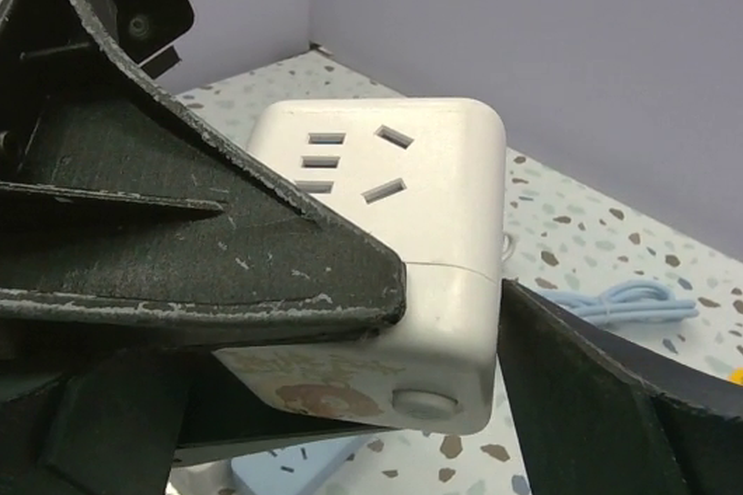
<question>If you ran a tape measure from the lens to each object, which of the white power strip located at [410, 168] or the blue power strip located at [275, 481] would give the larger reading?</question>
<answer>the blue power strip</answer>
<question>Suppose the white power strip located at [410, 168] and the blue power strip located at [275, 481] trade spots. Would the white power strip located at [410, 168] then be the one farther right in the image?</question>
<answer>no</answer>
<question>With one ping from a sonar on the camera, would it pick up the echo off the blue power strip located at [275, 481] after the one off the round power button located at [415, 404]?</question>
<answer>yes</answer>
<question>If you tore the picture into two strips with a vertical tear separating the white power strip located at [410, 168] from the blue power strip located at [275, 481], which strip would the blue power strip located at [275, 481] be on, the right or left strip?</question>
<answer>left</answer>
